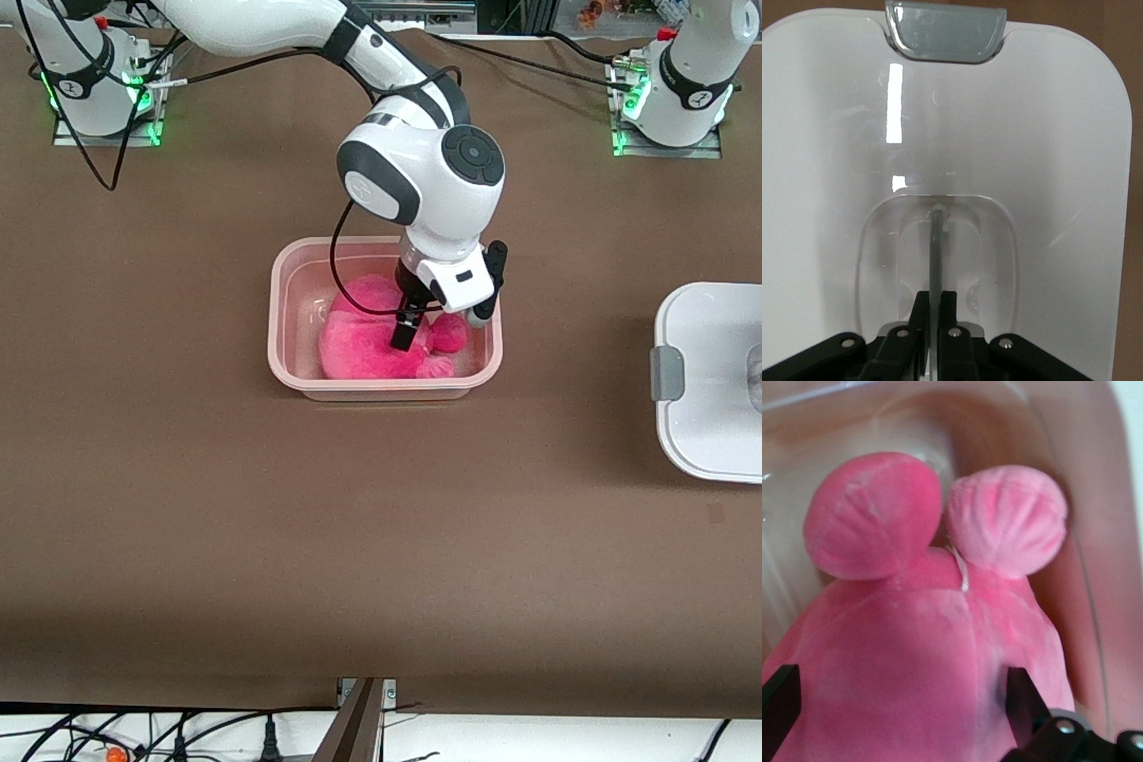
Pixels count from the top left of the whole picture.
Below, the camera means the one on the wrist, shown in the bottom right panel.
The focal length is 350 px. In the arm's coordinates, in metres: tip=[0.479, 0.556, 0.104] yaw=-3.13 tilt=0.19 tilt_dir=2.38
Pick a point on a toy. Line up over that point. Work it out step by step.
Toy: at (920, 638)
Going straight down, the gripper lands at: (907, 676)
Gap right in the picture ≈ 0.006 m
Gap up in the picture ≈ 0.024 m
Picture right, in the arm's axes = (cos(yaw), sin(yaw)) = (cos(-3.13), sin(-3.13)) = (-1.000, -0.012)
Picture up, in the arm's axes = (-sin(yaw), cos(yaw)) = (0.012, -1.000)
Move = gap right × picture right + gap up × picture up = 0.006 × (-1.000, -0.012) + 0.024 × (0.012, -1.000) = (-0.006, -0.024) m
Goal = tip + move = (0.479, 0.556) + (-0.006, -0.024) = (0.473, 0.532) m
Distance to move = √((-0.006)² + (-0.024)²) = 0.025 m
Lined up already (within 0.02 m)? 0.025 ≥ 0.02, so no
